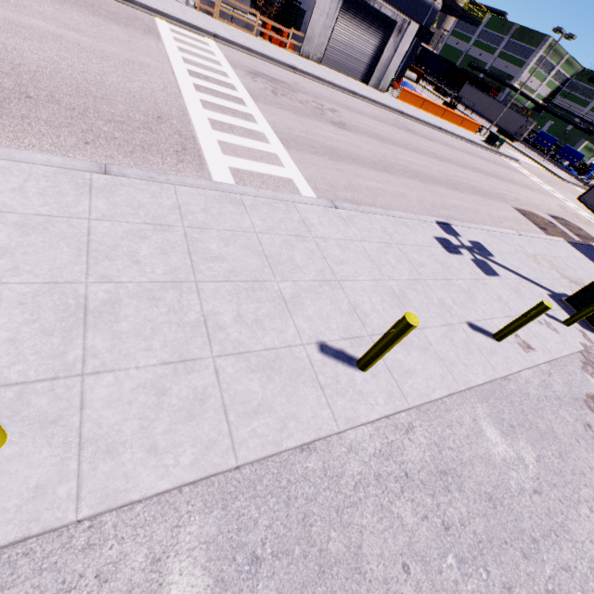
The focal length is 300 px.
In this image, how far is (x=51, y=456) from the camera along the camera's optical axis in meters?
2.50

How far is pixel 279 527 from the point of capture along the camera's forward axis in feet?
9.51

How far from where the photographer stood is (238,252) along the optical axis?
5.08 meters

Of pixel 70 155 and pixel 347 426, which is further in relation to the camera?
pixel 70 155

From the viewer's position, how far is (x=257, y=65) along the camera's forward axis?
1614 cm

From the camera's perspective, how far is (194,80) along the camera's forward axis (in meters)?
10.8

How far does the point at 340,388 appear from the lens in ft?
13.3

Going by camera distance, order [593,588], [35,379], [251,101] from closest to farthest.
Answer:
1. [35,379]
2. [593,588]
3. [251,101]

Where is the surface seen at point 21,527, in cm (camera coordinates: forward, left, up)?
(218, 202, -170)

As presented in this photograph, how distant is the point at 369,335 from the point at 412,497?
227cm

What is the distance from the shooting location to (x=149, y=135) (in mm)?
7027

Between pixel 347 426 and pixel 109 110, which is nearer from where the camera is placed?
pixel 347 426

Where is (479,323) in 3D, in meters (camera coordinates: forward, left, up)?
(6.60, -4.05, -0.59)

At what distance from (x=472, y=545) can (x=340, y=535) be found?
1.75m

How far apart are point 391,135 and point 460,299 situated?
1430 cm

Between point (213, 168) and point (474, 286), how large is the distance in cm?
724

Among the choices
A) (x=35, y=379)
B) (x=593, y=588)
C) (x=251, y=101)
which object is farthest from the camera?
(x=251, y=101)

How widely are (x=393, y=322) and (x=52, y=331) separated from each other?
492 cm

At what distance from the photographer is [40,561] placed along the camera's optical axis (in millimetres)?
2205

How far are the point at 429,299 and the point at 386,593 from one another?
16.4 feet

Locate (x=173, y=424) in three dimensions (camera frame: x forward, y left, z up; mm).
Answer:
(2998, 1251, -1288)

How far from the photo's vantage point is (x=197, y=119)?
8.65 m

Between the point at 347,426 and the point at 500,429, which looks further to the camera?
the point at 500,429
